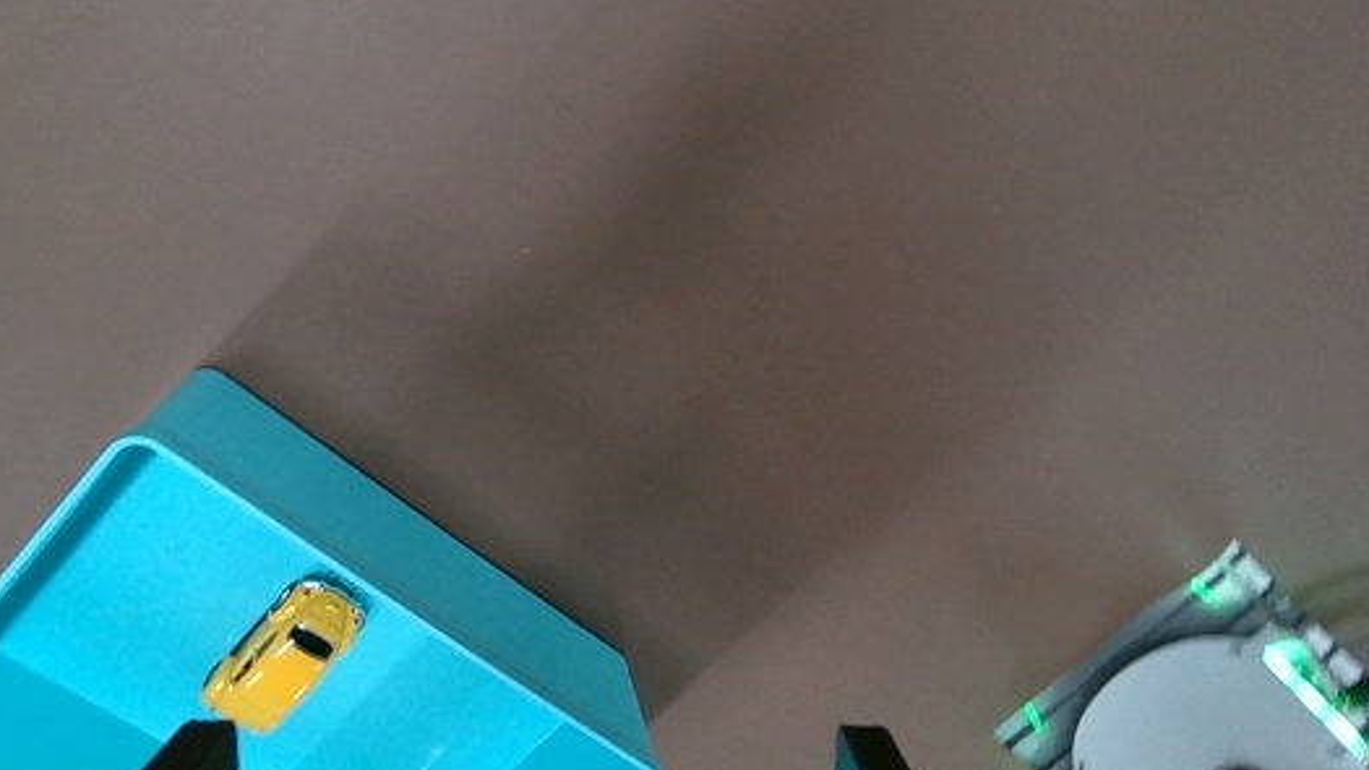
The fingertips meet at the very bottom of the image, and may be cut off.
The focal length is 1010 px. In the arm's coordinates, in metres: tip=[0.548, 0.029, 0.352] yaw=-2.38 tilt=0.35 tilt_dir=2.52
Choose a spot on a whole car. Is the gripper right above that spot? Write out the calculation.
Whole car: pixel (285, 653)
Spot straight below the gripper: (530, 183)
Offset right in the picture ≈ -0.142 m
Offset up in the picture ≈ -0.235 m
Picture right, in the arm's axes = (cos(yaw), sin(yaw)) = (cos(-2.38), sin(-2.38)) = (-0.724, -0.690)
Picture up, in the arm's axes = (-sin(yaw), cos(yaw)) = (0.690, -0.724)
Move = offset right × picture right + offset up × picture up = -0.142 × (-0.724, -0.690) + (-0.235) × (0.690, -0.724) = (-0.059, 0.268) m
New position = tip + move = (0.548, 0.029) + (-0.059, 0.268) = (0.489, 0.297) m
Length of the move = √((-0.059)² + 0.268²) = 0.274 m
Lined up (within 0.02 m)? 0.274 ≥ 0.02, so no
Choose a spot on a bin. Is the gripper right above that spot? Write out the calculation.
Bin: pixel (522, 625)
Spot straight below the gripper: (530, 183)
Offset right in the picture ≈ -0.015 m
Offset up in the picture ≈ -0.223 m
Picture right, in the arm's axes = (cos(yaw), sin(yaw)) = (cos(-2.38), sin(-2.38)) = (-0.724, -0.690)
Picture up, in the arm's axes = (-sin(yaw), cos(yaw)) = (0.690, -0.724)
Move = offset right × picture right + offset up × picture up = -0.015 × (-0.724, -0.690) + (-0.223) × (0.690, -0.724) = (-0.143, 0.172) m
New position = tip + move = (0.548, 0.029) + (-0.143, 0.172) = (0.405, 0.201) m
Length of the move = √((-0.143)² + 0.172²) = 0.224 m
Lined up (within 0.02 m)? 0.224 ≥ 0.02, so no
